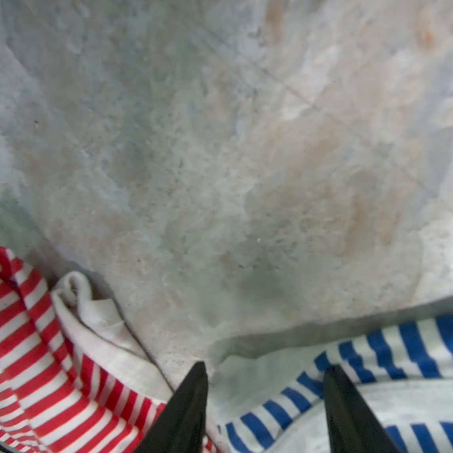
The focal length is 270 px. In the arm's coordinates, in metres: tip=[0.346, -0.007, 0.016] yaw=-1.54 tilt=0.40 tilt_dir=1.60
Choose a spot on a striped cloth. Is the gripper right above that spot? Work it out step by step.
Striped cloth: pixel (35, 371)
Spot straight below the gripper: (265, 358)
Error right in the picture ≈ -0.087 m
Error up in the picture ≈ -0.012 m
Picture right, in the arm's axes = (cos(yaw), sin(yaw)) = (cos(-1.54), sin(-1.54)) = (0.031, -1.000)
Picture up, in the arm's axes = (-sin(yaw), cos(yaw)) = (1.000, 0.031)
Move = error right × picture right + error up × picture up = -0.087 × (0.031, -1.000) + (-0.012) × (1.000, 0.031) = (-0.015, 0.087) m
Goal = tip + move = (0.346, -0.007) + (-0.015, 0.087) = (0.331, 0.080) m
Distance to move = √((-0.015)² + 0.087²) = 0.088 m
Lined up (within 0.02 m)? 0.088 ≥ 0.02, so no
